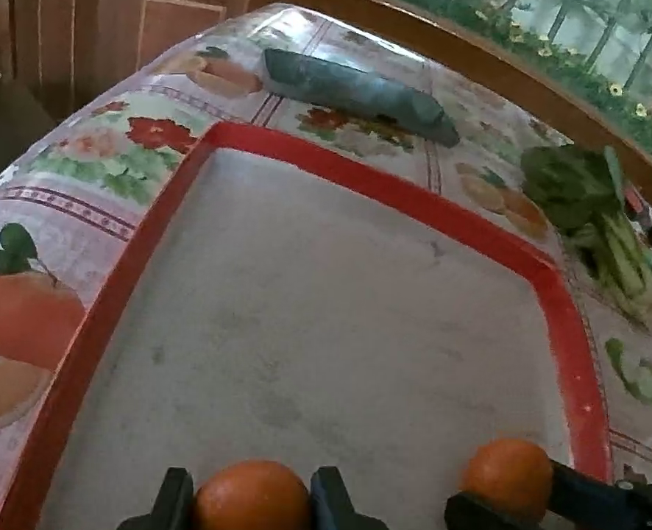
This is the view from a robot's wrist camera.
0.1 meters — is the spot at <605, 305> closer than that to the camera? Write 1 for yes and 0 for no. 0
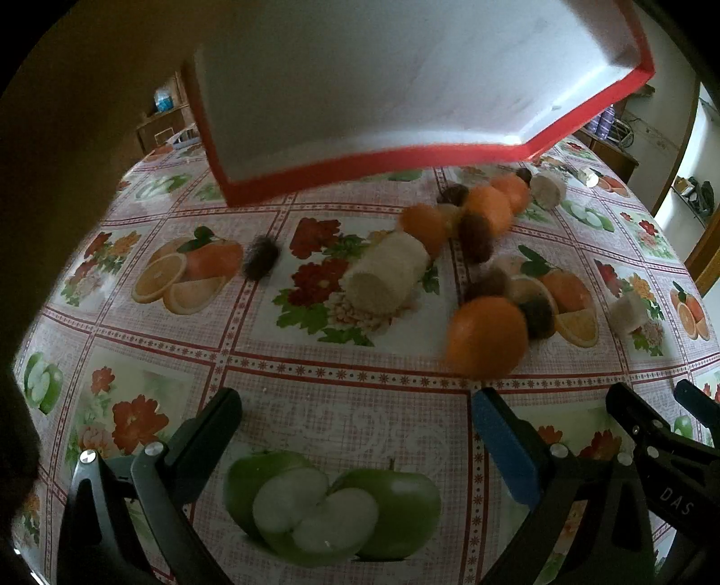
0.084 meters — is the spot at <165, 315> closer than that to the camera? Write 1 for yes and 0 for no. 0
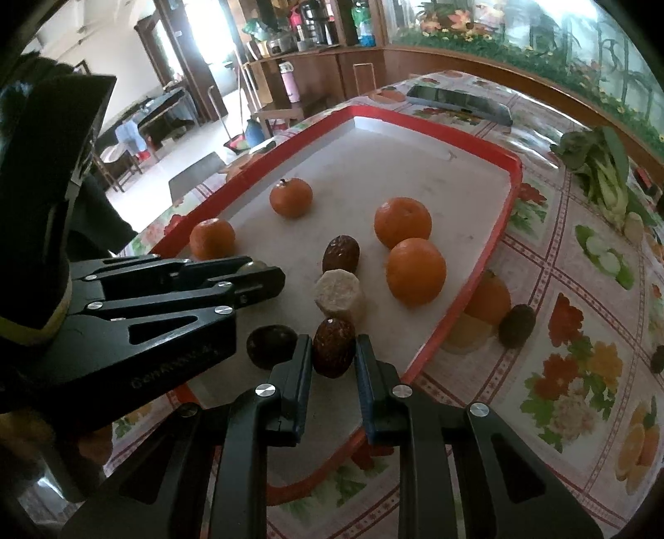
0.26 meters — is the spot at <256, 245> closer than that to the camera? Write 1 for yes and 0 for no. 1
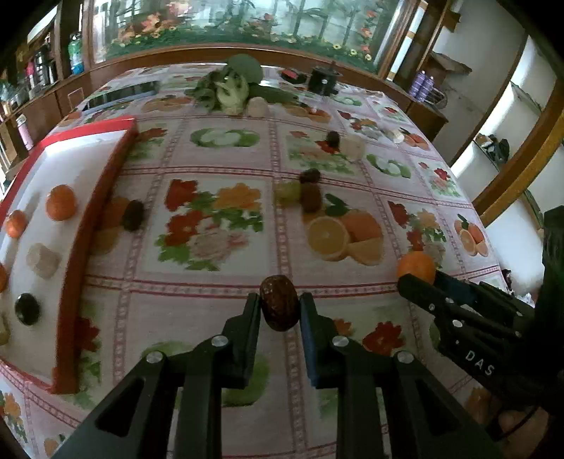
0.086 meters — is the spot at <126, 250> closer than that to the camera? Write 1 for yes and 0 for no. 0
